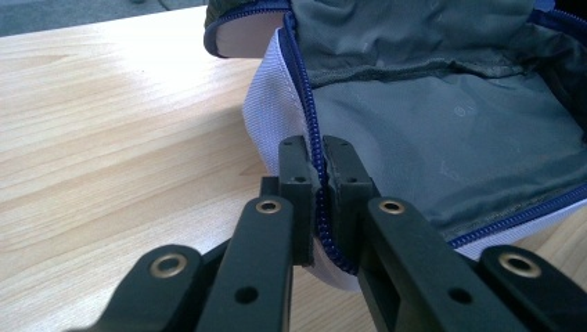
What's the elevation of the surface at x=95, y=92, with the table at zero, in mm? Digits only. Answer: 0
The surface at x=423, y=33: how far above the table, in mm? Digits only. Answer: 102
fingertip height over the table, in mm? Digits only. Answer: 113
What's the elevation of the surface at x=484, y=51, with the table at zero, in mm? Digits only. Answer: 98
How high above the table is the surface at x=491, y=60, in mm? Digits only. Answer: 96
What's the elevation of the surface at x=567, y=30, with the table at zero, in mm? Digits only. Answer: 123
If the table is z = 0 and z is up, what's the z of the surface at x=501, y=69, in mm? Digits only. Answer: 94
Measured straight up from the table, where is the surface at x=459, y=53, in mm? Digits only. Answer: 95
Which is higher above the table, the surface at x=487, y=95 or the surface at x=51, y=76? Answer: surface at x=487, y=95
